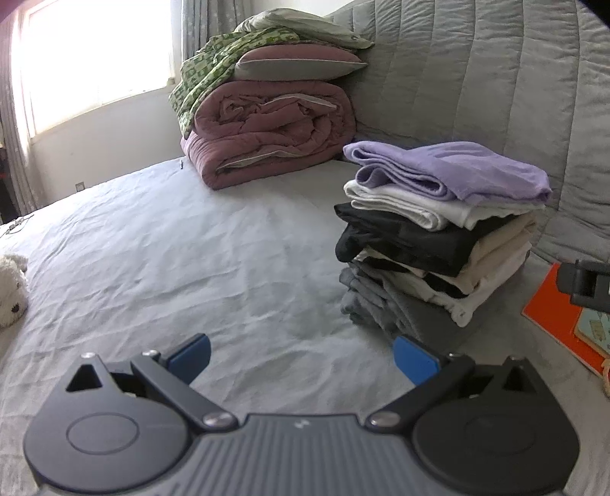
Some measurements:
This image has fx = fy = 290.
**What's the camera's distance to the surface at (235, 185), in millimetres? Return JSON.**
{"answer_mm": 762}

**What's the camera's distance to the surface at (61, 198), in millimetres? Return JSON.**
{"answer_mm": 1701}

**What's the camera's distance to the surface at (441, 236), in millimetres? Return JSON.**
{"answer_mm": 204}

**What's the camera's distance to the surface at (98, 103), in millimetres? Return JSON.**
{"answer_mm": 1613}

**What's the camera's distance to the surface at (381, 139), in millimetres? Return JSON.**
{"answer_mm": 764}

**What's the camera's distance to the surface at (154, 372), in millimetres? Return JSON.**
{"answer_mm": 78}

